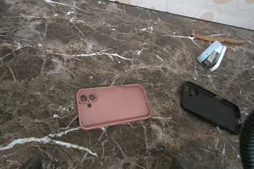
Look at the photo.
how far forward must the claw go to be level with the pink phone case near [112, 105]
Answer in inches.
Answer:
7.6 inches
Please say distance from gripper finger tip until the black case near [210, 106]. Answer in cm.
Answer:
36.4 centimetres
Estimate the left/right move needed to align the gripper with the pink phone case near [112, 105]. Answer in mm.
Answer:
right by 17 millimetres
